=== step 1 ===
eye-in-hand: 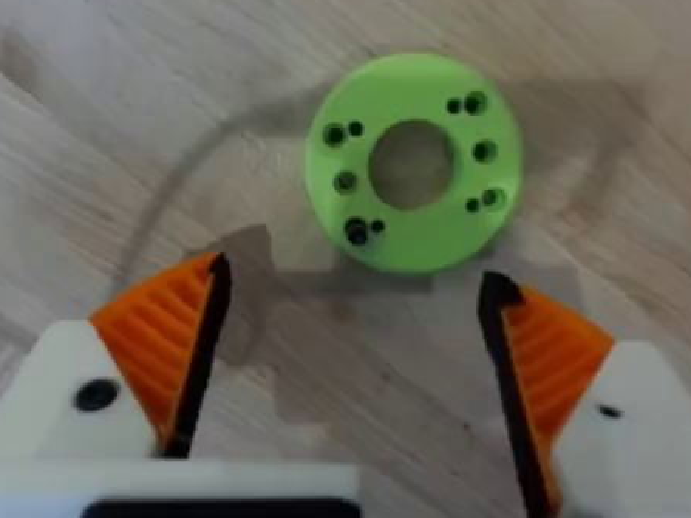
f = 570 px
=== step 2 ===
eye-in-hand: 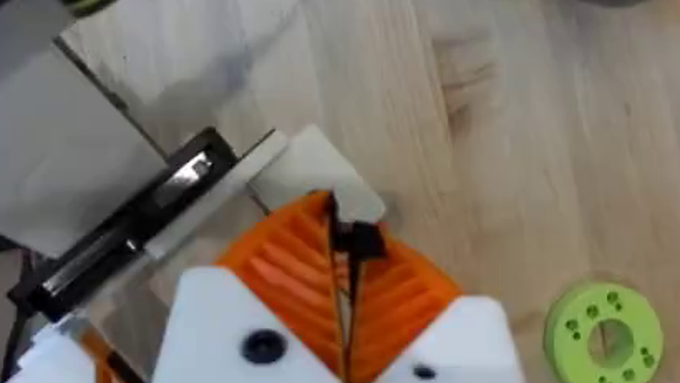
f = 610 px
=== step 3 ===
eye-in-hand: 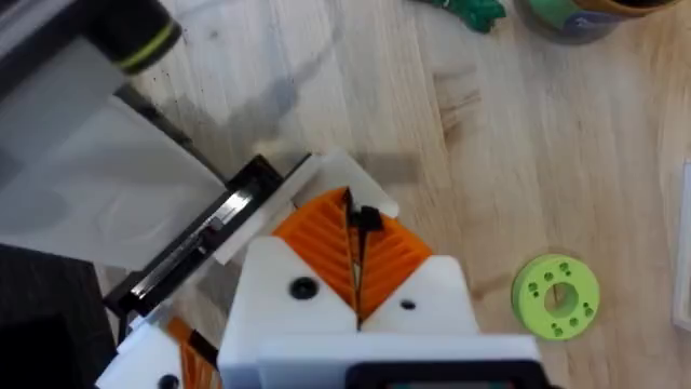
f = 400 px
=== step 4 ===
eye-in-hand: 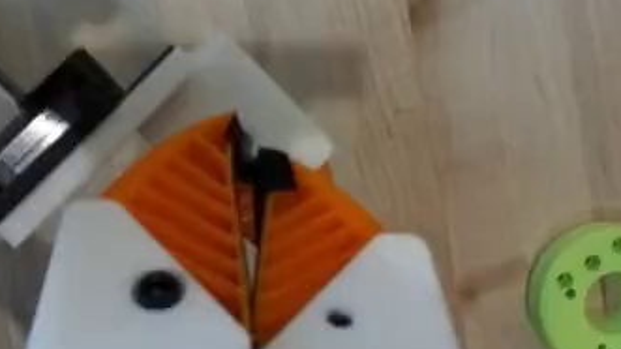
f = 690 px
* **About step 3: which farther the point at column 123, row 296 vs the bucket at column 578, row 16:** The bucket at column 578, row 16
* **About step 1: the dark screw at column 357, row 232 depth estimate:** 0.228 m
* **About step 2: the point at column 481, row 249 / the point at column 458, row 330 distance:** 0.309 m
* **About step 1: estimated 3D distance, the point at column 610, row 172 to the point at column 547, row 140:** 0.031 m
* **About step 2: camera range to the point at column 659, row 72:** 0.483 m
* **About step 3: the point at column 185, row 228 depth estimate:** 0.202 m
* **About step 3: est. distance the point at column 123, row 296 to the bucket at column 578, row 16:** 0.397 m
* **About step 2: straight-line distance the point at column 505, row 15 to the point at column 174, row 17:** 0.245 m
